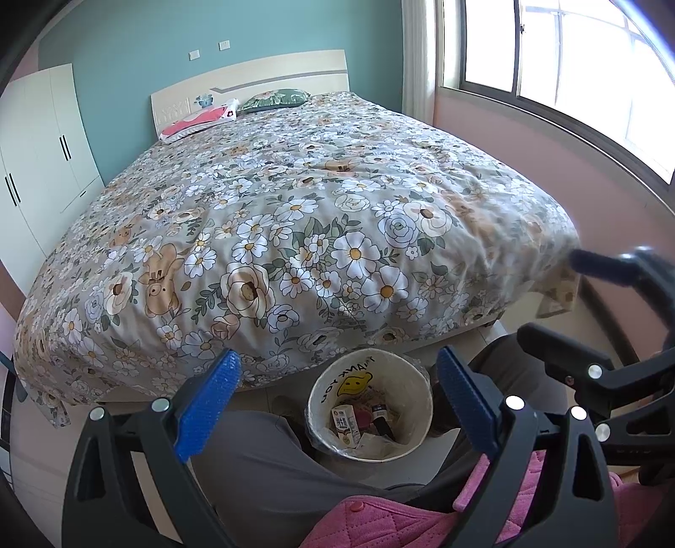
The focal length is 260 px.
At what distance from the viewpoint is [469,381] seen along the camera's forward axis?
84 mm

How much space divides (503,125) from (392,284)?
153.1 cm

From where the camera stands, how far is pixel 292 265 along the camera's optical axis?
0.392 m

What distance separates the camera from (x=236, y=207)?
1.685 feet

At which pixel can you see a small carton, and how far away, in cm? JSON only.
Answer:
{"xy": [344, 422], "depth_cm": 61.8}

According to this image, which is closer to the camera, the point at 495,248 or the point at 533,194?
the point at 495,248

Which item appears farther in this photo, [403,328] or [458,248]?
[403,328]

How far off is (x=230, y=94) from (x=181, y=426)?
96.64 inches

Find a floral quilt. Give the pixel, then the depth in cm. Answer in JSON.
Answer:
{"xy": [295, 219], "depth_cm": 43.7}

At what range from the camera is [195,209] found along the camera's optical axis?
539 millimetres

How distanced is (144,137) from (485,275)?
9.277 feet

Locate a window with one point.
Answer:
(570, 63)

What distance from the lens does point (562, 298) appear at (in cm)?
55.2

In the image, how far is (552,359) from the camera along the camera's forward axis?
84 millimetres

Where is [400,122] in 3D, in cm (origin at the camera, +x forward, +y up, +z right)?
(102.5, 74.2, 27.9)

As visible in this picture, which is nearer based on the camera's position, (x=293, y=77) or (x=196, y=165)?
(x=196, y=165)

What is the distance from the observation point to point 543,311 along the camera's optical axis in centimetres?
69.0

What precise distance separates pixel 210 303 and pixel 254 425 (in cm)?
19.9

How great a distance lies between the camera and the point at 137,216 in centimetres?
57.2

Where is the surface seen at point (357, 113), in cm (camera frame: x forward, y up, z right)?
(120.3, 92.0, 9.4)

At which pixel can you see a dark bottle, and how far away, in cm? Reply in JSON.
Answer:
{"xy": [380, 417], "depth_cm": 63.3}

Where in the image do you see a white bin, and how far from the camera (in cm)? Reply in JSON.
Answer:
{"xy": [407, 382], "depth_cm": 54.2}
